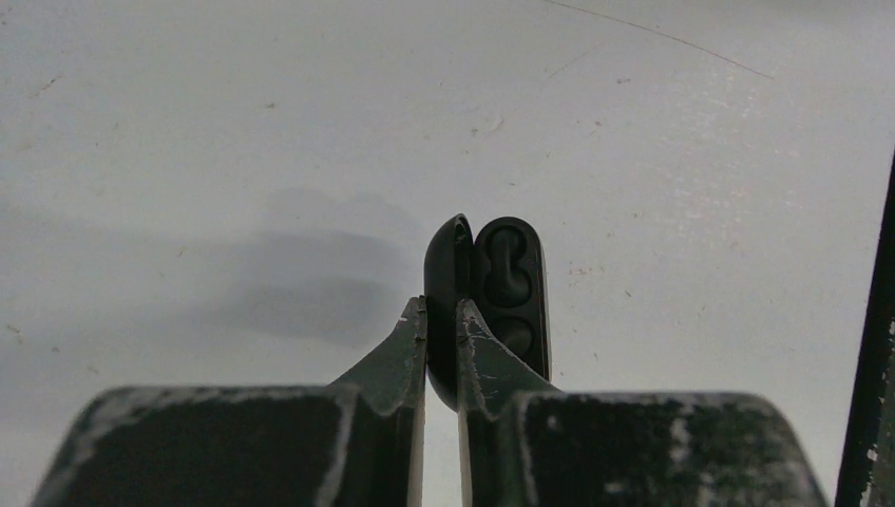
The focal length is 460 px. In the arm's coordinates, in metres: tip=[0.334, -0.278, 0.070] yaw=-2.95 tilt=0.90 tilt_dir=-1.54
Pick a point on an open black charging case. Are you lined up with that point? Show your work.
Open black charging case: pixel (494, 277)
Going straight down, the gripper lands at: (445, 312)
Error right in the image ~ 0.016 m
Error up in the image ~ 0.011 m
Image right, in the arm's axes = (cos(yaw), sin(yaw)) = (cos(-2.95), sin(-2.95)) = (-0.982, -0.190)
Image up, in the arm's axes = (-sin(yaw), cos(yaw)) = (0.190, -0.982)
Move = error right * image right + error up * image up = 0.016 * (-0.982, -0.190) + 0.011 * (0.190, -0.982) = (-0.014, -0.014) m
Target = tip + move = (0.334, -0.278) + (-0.014, -0.014) = (0.320, -0.292) m
Distance to move = sqrt((-0.014)**2 + (-0.014)**2) = 0.01980 m
Lined up (within 0.02 m)? 0.01980 < 0.02, so yes
